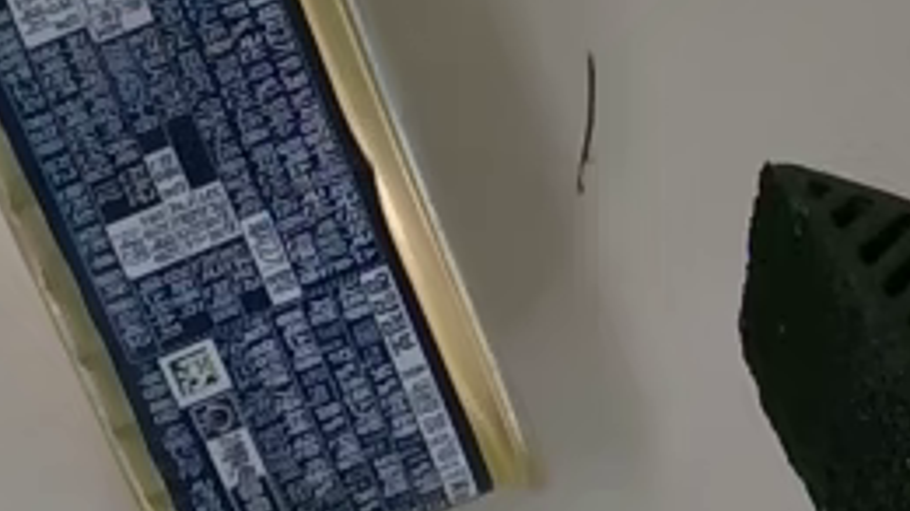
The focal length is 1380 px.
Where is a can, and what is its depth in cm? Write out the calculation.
Location: (215, 236)
Edge pixels: (37, 279), (403, 139)
Span in pixels = √((403 − 37)² + (279 − 139)²) = 392 px
Actual span ≈ 4.8 cm
Distance from the camera = focal length × actual span ÷ span in pixels = 1380 × 4.8 ÷ 392 = 16.9 cm
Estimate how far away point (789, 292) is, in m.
0.118
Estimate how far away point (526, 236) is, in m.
0.234
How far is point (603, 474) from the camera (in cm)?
24.3
